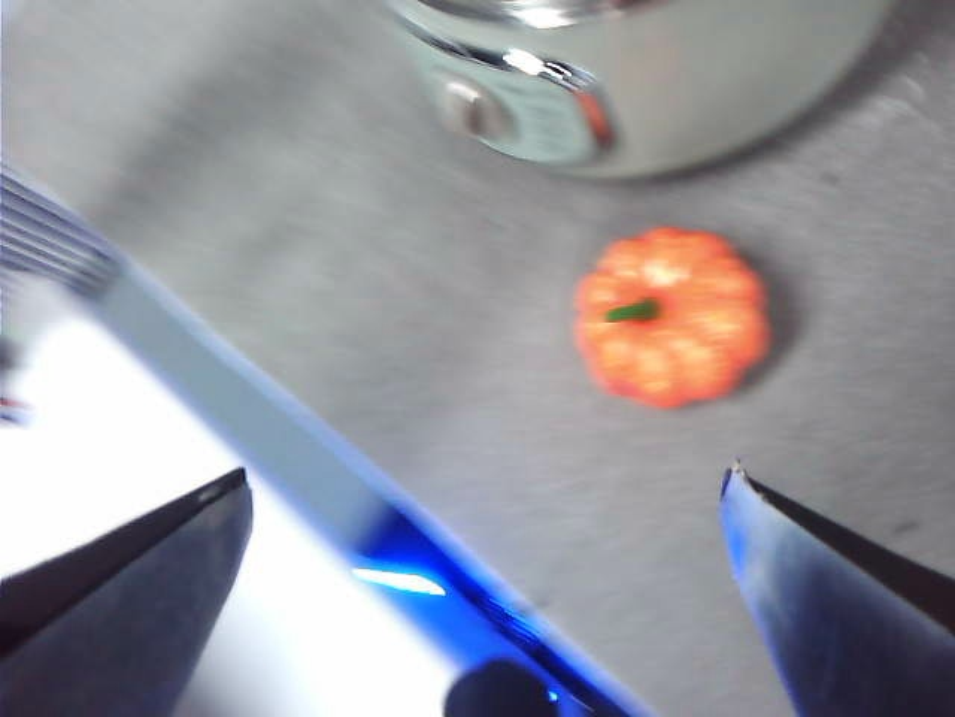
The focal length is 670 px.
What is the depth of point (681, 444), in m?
0.319
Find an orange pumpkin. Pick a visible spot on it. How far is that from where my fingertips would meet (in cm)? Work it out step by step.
Where the fingertips would meet: pixel (488, 486), depth ≈ 13.4 cm
Orange pumpkin: pixel (672, 327), depth ≈ 29.1 cm
Ahead = object depth − fingertip depth = 29.1 − 13.4 = 15.7 cm
Right of the fingertips ≈ 7.9 cm
Down from the fingertips ≈ -3.8 cm
Total distance = √(ahead² + right² + down²) = √(15.7² + 7.9² + (-3.8)²) = 18.0 cm
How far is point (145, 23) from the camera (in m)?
0.553
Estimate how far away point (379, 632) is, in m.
0.063
